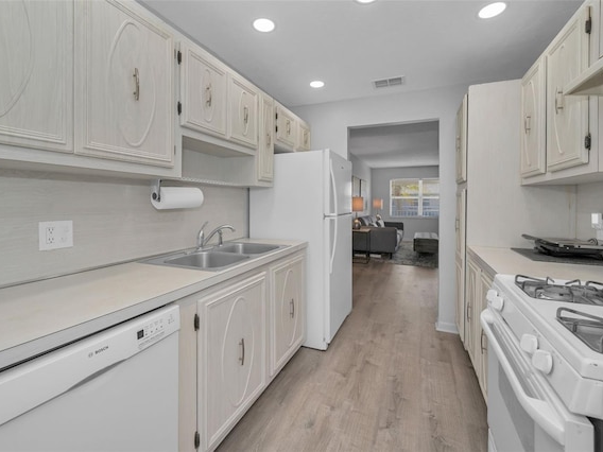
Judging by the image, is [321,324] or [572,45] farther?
[321,324]

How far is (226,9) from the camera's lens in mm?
1942

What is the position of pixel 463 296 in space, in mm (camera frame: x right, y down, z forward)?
(1344, 588, 2528)

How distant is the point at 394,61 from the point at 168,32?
76.4 inches

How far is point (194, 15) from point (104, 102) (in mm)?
1217

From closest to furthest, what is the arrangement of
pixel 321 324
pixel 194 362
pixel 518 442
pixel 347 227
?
pixel 518 442 → pixel 194 362 → pixel 321 324 → pixel 347 227

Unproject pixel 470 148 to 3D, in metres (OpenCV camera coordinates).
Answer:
(1.33, -0.61, 2.39)

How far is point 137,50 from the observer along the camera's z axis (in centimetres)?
136

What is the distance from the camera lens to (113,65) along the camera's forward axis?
4.11ft

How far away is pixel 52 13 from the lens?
103 cm

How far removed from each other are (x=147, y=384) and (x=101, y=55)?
51.2 inches

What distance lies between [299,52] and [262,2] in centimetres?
66

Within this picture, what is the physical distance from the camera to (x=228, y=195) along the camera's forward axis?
8.62 ft

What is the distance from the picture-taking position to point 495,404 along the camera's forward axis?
51.1 inches

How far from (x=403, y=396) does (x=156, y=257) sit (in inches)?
72.9

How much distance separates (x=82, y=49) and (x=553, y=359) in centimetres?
182

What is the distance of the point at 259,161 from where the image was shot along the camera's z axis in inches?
97.7

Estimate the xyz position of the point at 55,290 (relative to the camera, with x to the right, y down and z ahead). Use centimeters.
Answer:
(-95, 25, 113)

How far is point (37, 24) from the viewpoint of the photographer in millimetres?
988

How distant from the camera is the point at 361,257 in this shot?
6.97 meters

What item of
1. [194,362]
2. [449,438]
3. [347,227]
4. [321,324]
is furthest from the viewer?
[347,227]

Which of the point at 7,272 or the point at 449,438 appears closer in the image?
the point at 7,272

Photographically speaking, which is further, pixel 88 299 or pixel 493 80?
pixel 493 80
